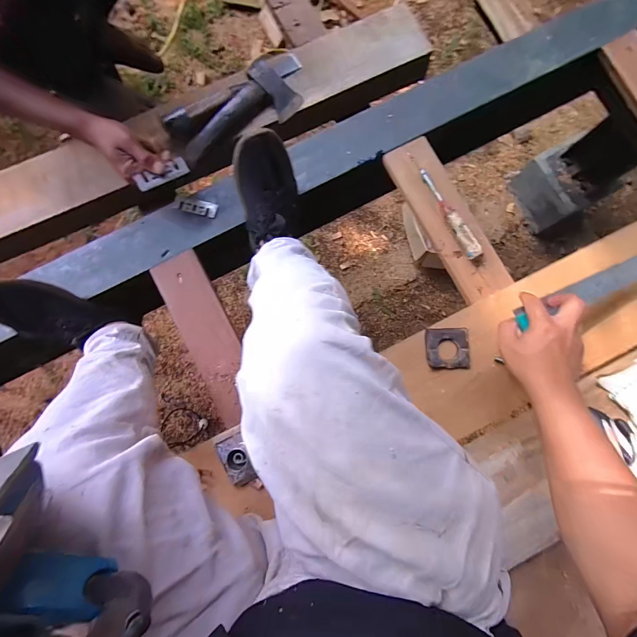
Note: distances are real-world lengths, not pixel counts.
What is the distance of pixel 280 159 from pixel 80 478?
48.9cm

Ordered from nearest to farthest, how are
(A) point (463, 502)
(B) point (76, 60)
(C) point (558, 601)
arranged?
(A) point (463, 502), (C) point (558, 601), (B) point (76, 60)

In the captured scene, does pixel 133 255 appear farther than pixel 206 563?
Yes

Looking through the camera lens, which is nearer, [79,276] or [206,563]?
[206,563]

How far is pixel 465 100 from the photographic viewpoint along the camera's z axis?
2.048ft

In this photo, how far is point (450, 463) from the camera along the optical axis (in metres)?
0.30

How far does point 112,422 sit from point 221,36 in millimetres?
2233

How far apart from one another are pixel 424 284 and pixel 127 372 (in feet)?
4.46

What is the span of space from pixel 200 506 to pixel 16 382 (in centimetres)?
179.6

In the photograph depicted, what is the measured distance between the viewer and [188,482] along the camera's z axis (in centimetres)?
35.5

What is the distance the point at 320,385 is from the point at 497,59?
80.9 cm

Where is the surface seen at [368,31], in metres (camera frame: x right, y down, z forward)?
(0.109, -0.629, 0.692)

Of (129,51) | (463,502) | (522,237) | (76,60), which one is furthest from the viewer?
(522,237)

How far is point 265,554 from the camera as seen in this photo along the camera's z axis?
37.1 cm

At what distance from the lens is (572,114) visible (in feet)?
5.47

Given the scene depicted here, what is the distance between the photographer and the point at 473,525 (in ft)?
0.91

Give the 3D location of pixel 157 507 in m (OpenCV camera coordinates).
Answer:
(-0.157, 0.185, 0.309)

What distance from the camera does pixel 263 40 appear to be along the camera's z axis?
1.73 metres

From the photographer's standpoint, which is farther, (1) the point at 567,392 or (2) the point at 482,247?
(2) the point at 482,247

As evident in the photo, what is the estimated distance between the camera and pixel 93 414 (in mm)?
353

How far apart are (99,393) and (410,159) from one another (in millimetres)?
646

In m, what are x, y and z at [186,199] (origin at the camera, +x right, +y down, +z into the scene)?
(-0.256, -0.230, 0.612)

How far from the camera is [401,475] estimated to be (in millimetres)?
242
